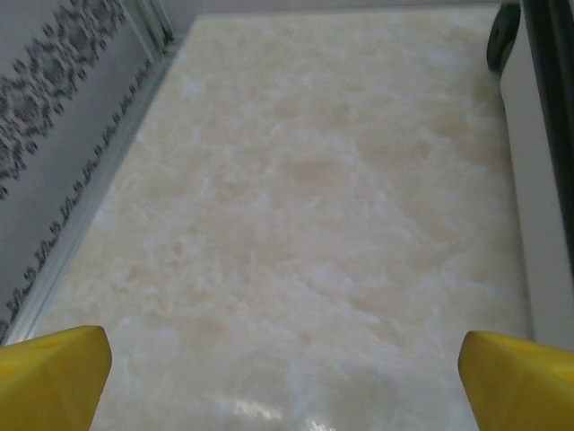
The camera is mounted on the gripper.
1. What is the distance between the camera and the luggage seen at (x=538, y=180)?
0.237 meters
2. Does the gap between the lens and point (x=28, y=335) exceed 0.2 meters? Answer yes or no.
yes
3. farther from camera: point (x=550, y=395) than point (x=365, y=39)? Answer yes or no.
no
